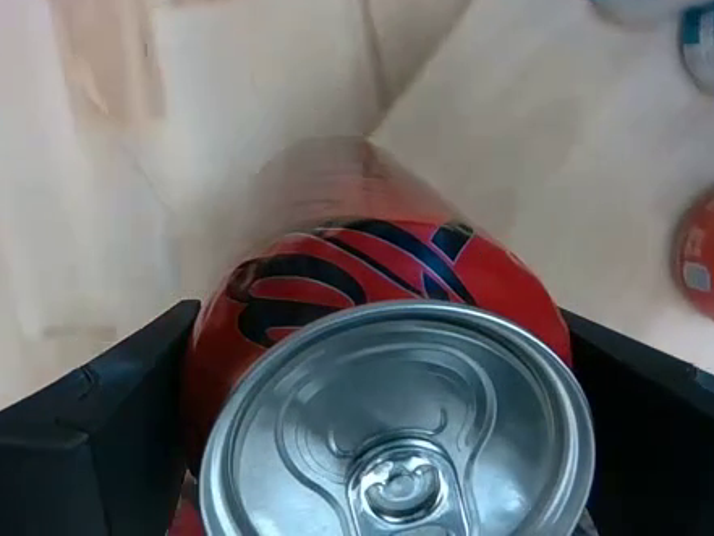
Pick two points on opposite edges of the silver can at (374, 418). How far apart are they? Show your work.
True size ≈ 5.1 cm
Edge pixels: (219, 418), (590, 418)
Apparent size = 590 - 219 = 371 px
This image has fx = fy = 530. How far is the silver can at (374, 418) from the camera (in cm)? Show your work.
Depth = focal length × true size / apparent size = 530 × 5.1 / 371 = 7.3 cm
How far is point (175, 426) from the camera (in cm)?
8.3
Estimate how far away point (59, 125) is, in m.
0.244
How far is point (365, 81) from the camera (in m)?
0.258
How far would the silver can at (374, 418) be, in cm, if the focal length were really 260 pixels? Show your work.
Depth = focal length × true size / apparent size = 260 × 5.1 / 371 = 3.6 cm
